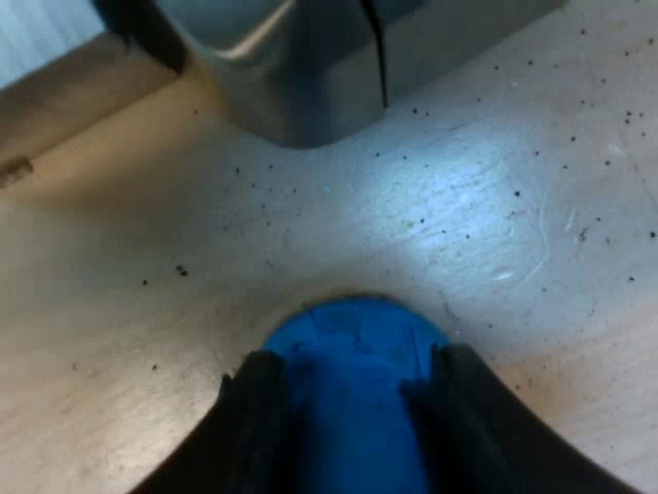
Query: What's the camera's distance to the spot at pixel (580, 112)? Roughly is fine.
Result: The depth is 14cm.
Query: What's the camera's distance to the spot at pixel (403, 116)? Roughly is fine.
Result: The depth is 13cm.
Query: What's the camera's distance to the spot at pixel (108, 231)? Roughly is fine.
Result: The depth is 13cm.
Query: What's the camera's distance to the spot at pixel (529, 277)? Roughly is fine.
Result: The depth is 14cm.
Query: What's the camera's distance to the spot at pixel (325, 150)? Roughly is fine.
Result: The depth is 13cm.
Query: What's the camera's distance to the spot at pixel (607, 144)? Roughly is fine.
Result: The depth is 14cm.
